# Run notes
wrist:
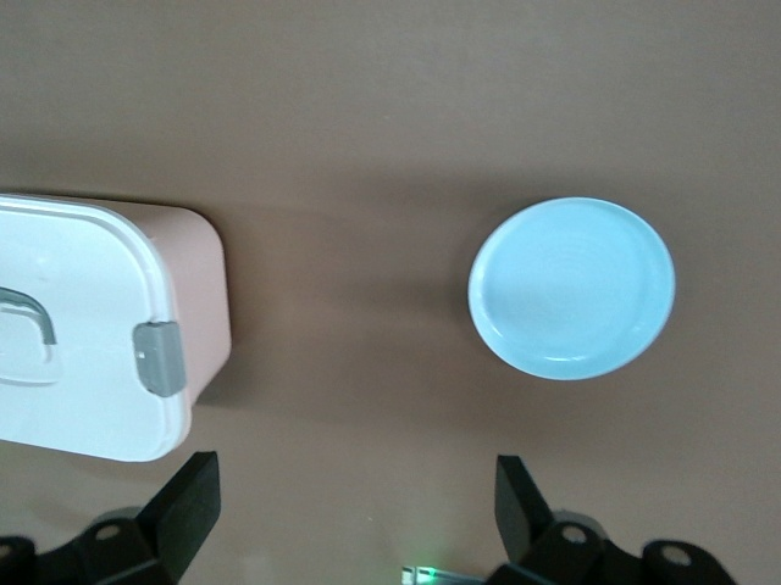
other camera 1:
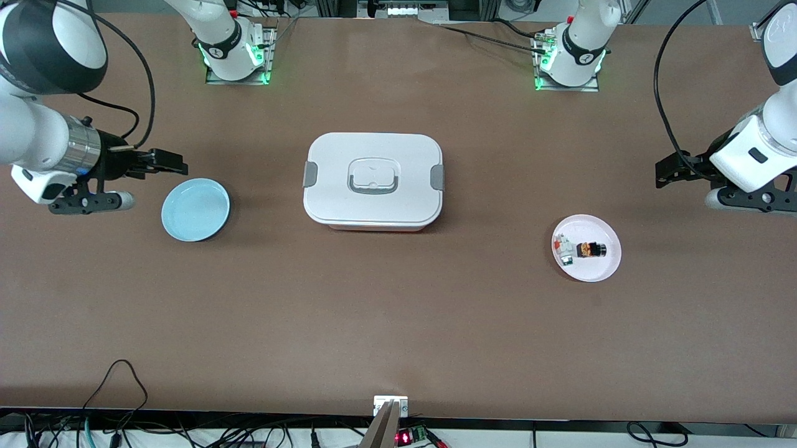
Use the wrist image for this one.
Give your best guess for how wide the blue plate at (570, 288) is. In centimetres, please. 18.8 centimeters, roughly.
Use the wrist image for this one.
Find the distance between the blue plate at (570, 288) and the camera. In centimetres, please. Roughly 45.8 centimeters from the viewpoint.
